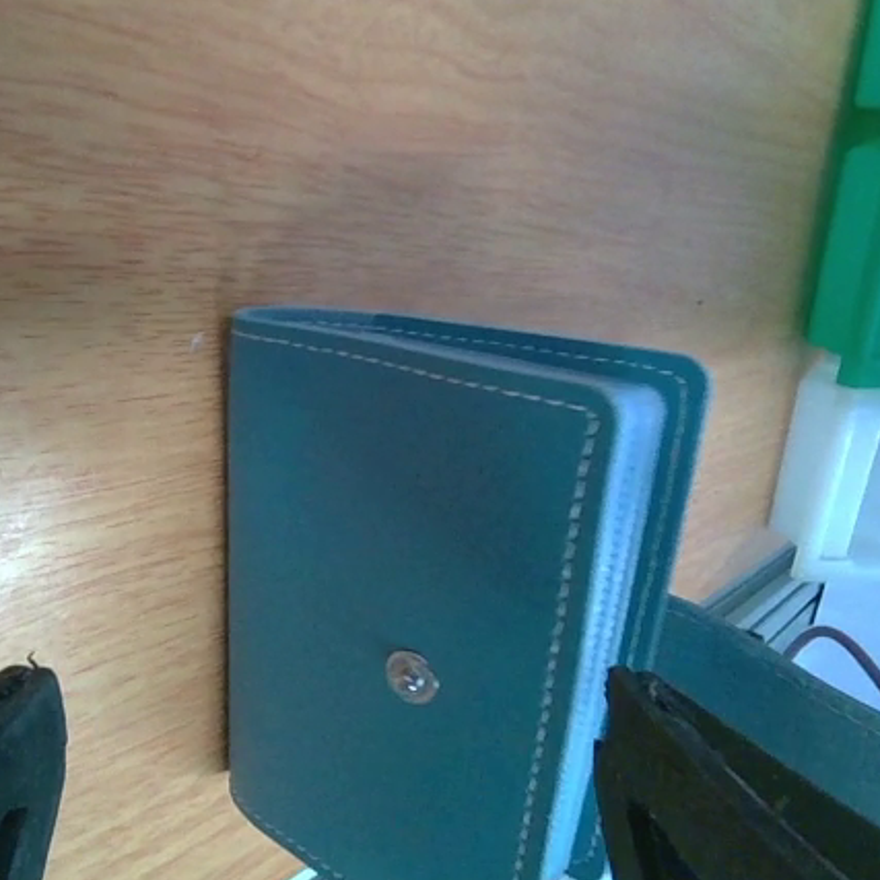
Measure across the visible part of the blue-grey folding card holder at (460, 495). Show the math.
Real size ~ 7.7 cm
Edges: (230, 599), (653, 654)
Apparent size = sqrt((653 - 230)**2 + (654 - 599)**2) = 427 px
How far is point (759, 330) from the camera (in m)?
0.372
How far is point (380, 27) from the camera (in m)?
0.151
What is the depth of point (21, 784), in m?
0.089
